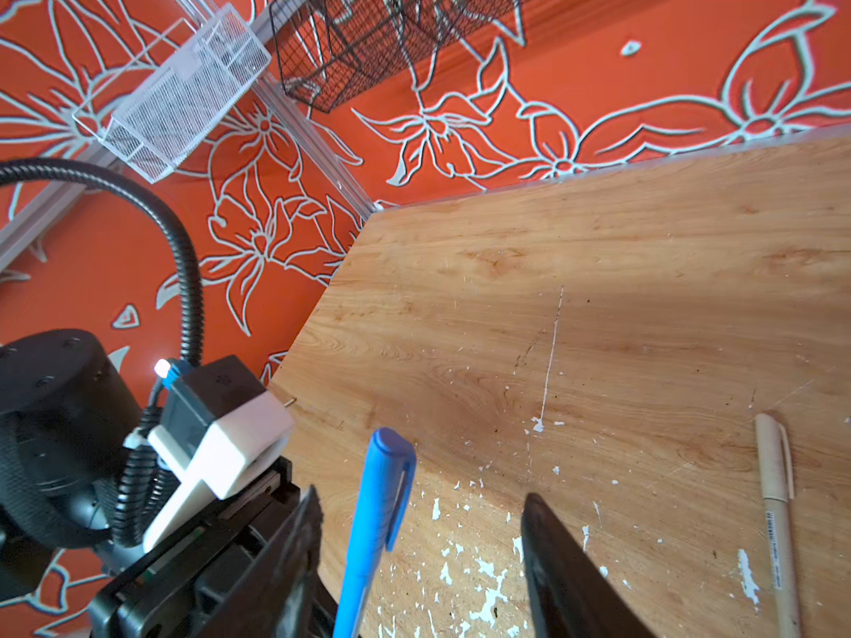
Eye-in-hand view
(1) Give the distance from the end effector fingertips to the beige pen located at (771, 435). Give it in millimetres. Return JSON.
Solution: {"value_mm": 312}
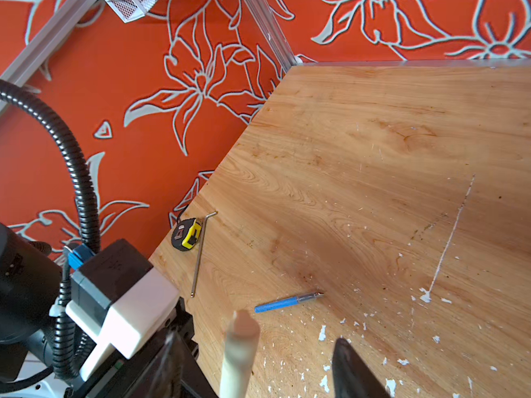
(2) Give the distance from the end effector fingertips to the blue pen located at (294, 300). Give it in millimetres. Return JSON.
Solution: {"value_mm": 346}
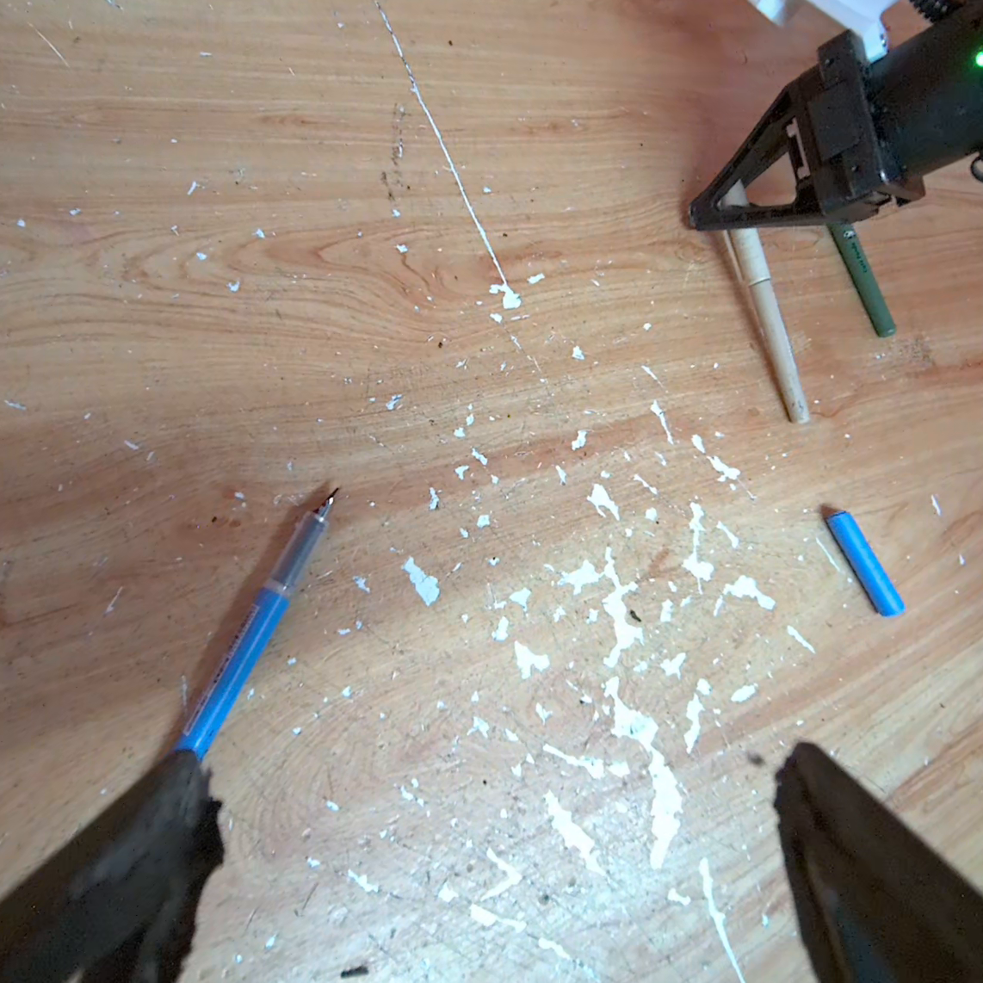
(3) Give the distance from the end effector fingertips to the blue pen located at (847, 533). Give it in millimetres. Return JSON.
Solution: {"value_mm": 301}
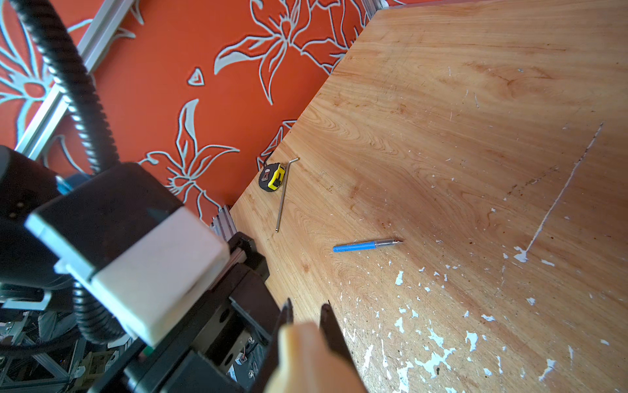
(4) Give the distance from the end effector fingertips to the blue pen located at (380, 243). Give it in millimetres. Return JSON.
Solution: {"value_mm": 285}
